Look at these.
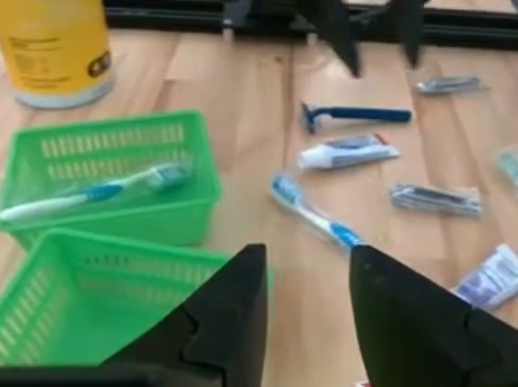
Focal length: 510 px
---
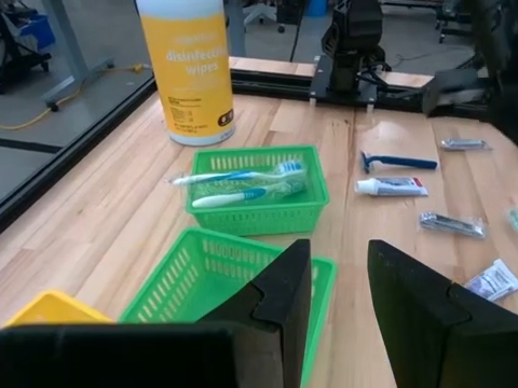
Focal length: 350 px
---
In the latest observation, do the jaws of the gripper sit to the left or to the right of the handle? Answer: Left.
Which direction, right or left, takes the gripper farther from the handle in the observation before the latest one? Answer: Left.
